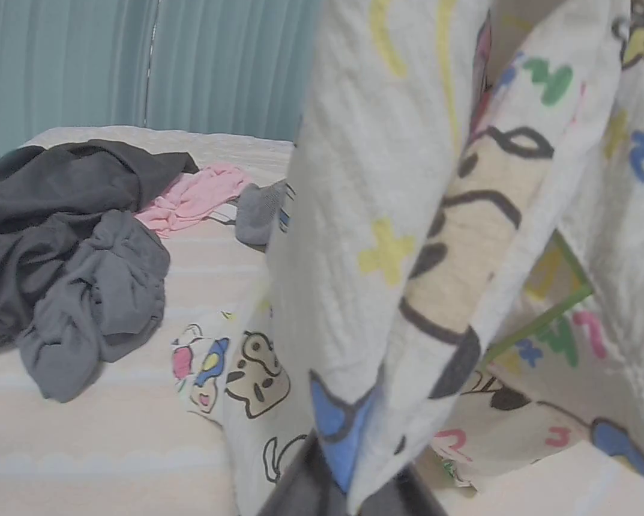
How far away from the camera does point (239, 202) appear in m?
0.49

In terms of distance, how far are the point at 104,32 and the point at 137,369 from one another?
1427mm

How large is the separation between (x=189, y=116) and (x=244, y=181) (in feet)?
3.36

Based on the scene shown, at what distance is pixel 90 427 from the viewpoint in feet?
0.56

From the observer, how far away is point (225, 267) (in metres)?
0.38

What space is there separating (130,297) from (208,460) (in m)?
0.14

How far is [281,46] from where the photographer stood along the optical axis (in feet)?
4.26

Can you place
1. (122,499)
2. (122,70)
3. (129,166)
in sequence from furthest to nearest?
(122,70), (129,166), (122,499)

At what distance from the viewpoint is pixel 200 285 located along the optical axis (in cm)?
34.0

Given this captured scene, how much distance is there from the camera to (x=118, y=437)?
0.17 m

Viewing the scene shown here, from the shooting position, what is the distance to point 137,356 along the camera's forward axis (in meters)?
0.24

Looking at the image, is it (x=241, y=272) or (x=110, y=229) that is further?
(x=241, y=272)

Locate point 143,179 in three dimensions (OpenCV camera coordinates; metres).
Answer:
(-0.237, -0.101, 0.375)

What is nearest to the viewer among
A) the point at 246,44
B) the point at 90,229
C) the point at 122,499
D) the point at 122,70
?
the point at 122,499

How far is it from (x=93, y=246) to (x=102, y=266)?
2.55 inches

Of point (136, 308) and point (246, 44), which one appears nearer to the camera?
point (136, 308)

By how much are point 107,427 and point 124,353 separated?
0.07 m

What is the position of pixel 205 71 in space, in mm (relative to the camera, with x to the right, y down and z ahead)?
(-533, -823, 1223)

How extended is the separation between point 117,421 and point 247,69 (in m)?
1.50

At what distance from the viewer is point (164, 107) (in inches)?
48.10

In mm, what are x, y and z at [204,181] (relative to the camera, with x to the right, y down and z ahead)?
(-195, -124, 490)

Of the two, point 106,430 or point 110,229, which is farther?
point 110,229

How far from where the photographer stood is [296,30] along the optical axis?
1282 millimetres
